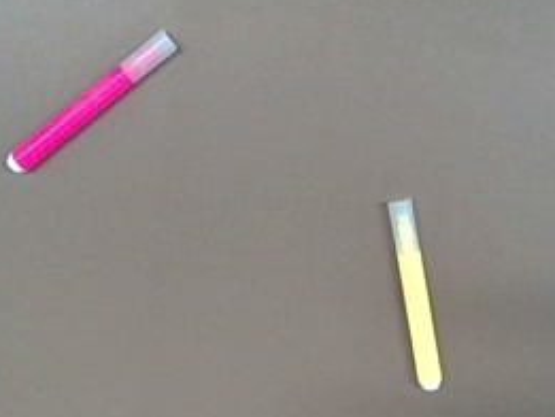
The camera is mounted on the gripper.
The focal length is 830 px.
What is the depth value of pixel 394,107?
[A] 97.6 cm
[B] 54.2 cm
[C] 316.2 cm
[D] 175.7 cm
B
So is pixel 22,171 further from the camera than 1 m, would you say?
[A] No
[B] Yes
A
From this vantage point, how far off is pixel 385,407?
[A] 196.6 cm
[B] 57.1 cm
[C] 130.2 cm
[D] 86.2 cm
B
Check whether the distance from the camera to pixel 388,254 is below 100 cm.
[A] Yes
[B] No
A
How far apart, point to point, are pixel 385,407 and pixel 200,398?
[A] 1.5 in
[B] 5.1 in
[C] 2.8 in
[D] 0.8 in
B
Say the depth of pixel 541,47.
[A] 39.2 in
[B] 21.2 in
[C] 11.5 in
B
